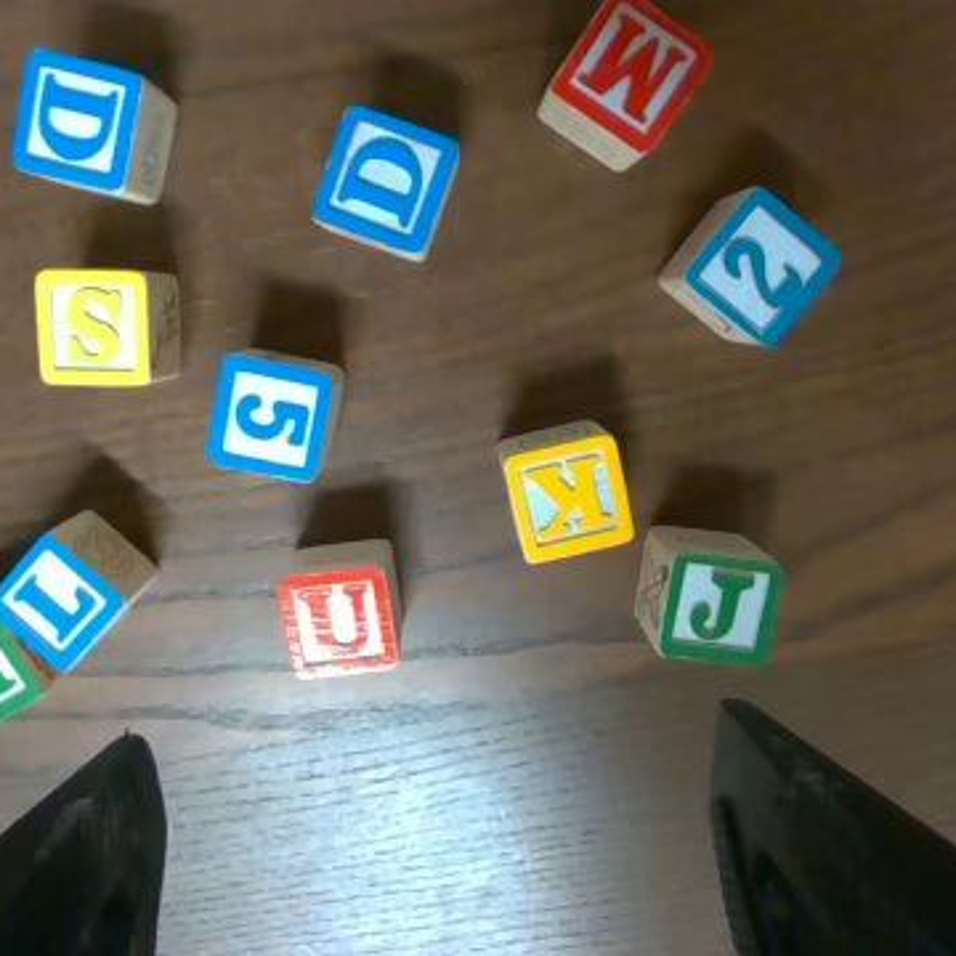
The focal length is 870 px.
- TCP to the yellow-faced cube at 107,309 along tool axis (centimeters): 15.1
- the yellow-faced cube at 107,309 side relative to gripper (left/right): left
